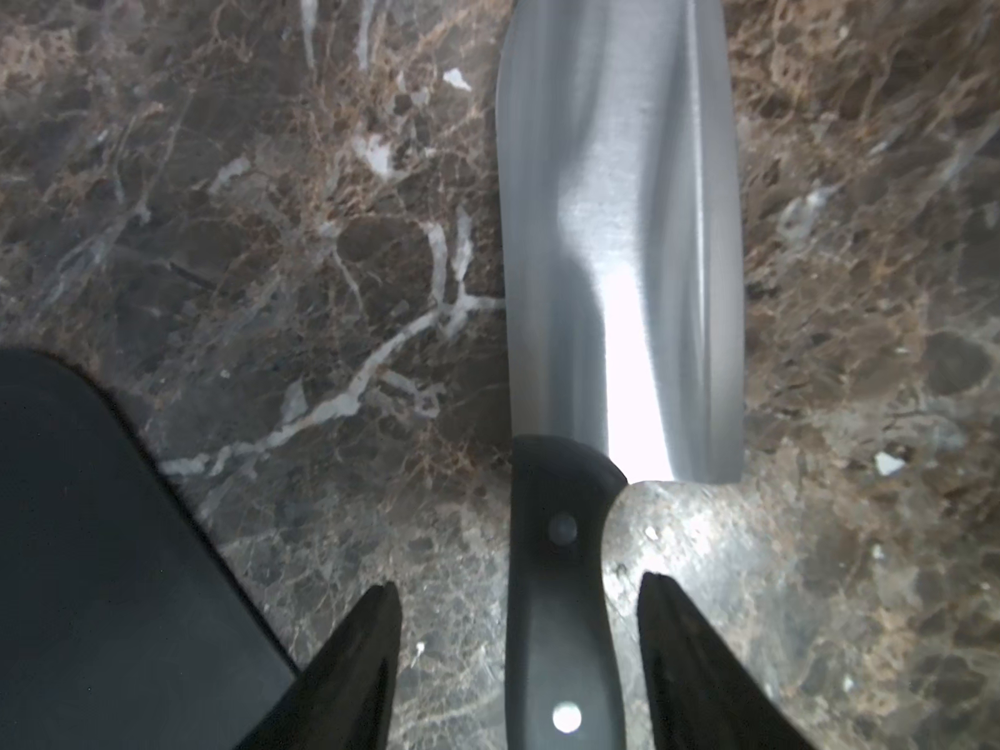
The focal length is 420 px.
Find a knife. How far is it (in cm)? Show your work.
Pixel: (616, 120)
Opposite edges: (510, 375), (742, 372)
Span in pixels = √((742 - 510)² + (375 - 372)²) = 232 px
Real span ≈ 6.7 cm
Distance from the camera = focal length × real span / span in pixels = 420 × 6.7 / 232 = 12.1 cm
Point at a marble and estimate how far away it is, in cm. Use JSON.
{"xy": [208, 196], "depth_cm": 13.7}
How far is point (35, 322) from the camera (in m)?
0.145
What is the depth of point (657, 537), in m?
0.132
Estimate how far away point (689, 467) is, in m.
0.120
